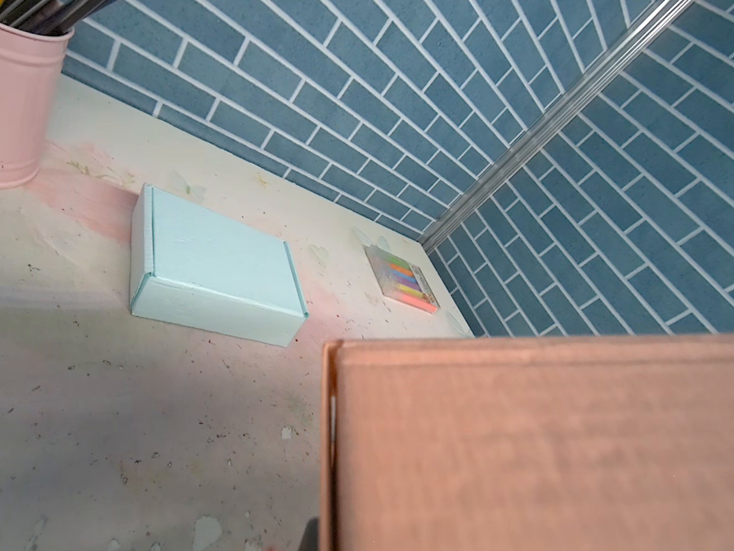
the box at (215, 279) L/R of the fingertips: Left
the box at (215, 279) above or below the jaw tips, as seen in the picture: Above
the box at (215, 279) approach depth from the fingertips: 23.9 centimetres
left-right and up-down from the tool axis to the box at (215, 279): 9.7 centimetres left; 3.0 centimetres down
